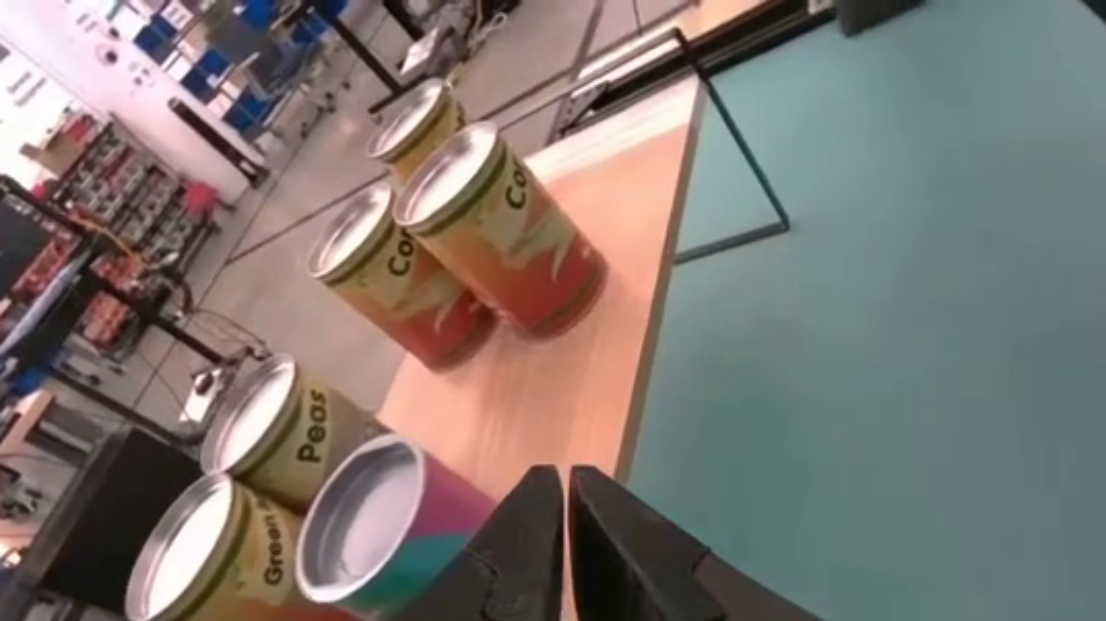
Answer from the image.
Is the can @ (481, 213)'s width under 4 centimeters? True or false?
False

Longest side of the can @ (481, 213) — how long? No need to be exact.
11 centimeters

depth from camera for the can @ (481, 213)
No need to be exact.
31 centimeters

